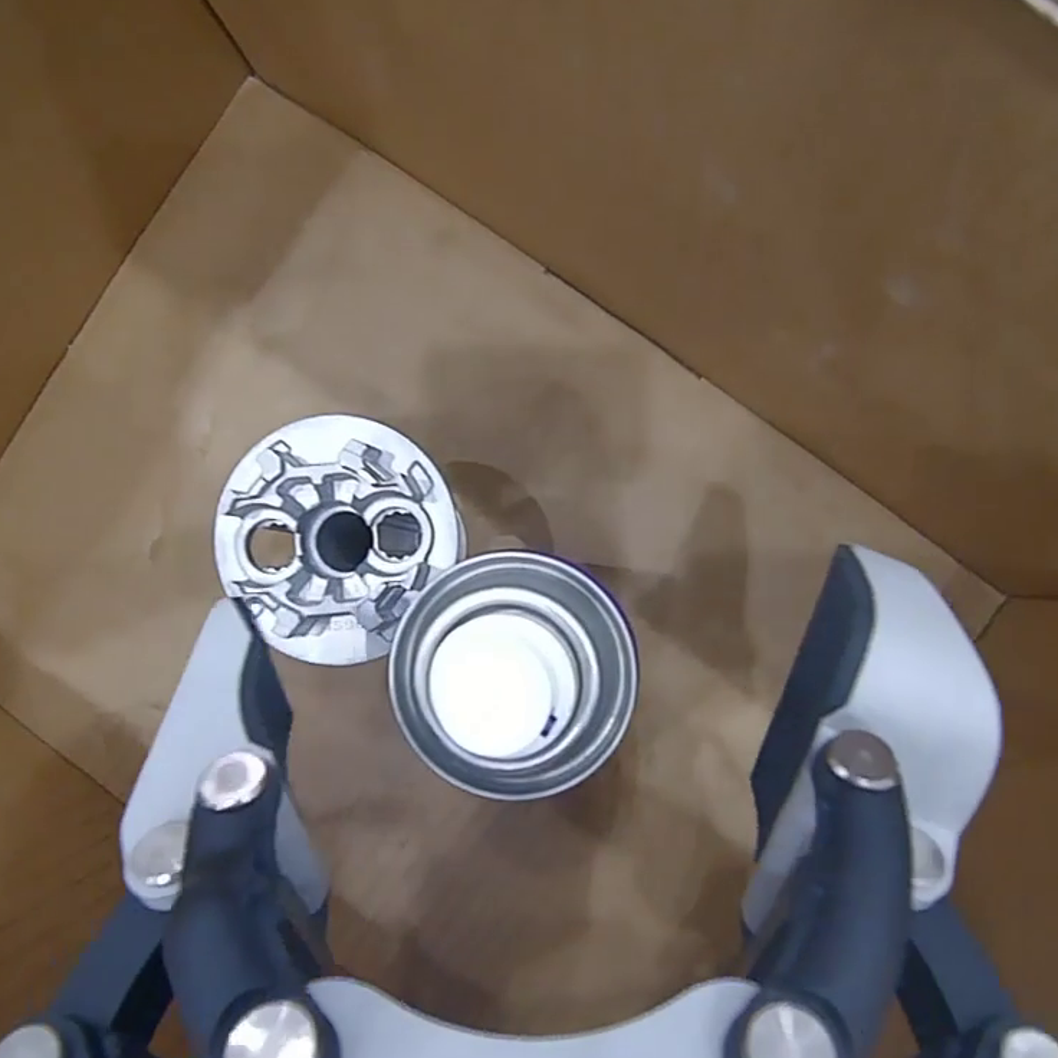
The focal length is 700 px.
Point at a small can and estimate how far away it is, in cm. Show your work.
Location: (511, 669)
Opposite edges: (427, 764), (603, 588)
Apparent size = sqrt((603 - 427)^2 + (764 - 588)^2) = 249 px
True size: about 4.0 cm
Depth = focal length * true size / apparent size = 700 * 4.0 / 249 = 11.2 cm
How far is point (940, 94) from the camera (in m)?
0.075
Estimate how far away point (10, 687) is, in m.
0.218
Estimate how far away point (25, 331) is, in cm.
20.3
